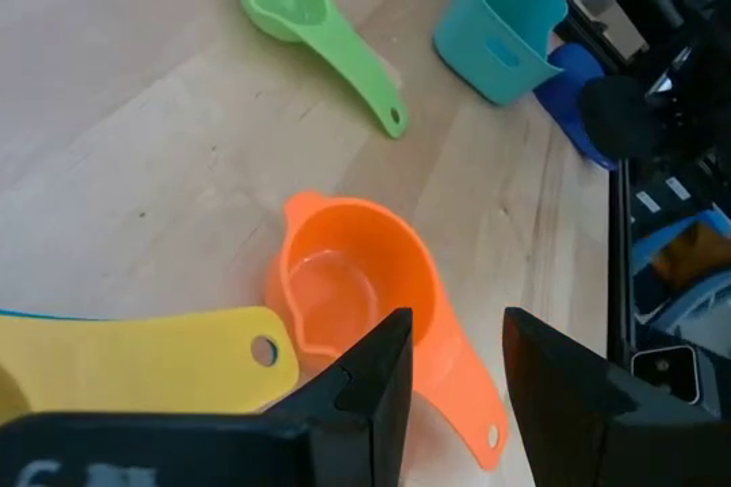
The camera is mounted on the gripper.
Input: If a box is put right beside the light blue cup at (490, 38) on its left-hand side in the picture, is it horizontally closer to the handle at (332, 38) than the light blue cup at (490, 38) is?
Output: Yes.
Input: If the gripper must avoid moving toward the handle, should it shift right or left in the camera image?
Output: Right.
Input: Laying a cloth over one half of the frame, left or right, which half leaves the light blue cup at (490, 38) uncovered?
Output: Left.
